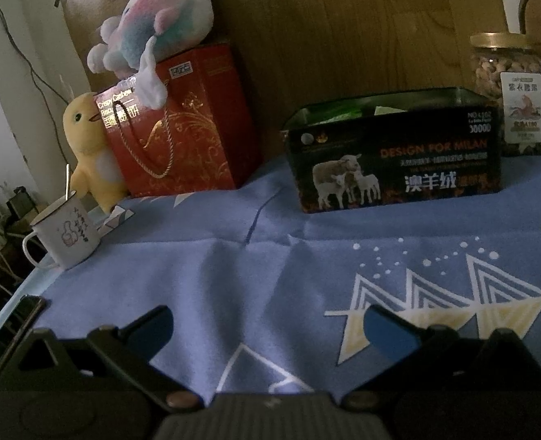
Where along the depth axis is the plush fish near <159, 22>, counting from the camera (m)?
0.277 metres
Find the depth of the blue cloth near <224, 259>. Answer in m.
0.258 metres
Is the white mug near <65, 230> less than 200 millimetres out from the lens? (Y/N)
N
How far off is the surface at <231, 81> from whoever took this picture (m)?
0.389 metres
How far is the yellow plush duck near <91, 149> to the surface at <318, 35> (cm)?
39.9 centimetres
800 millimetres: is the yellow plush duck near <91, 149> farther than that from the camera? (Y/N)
N
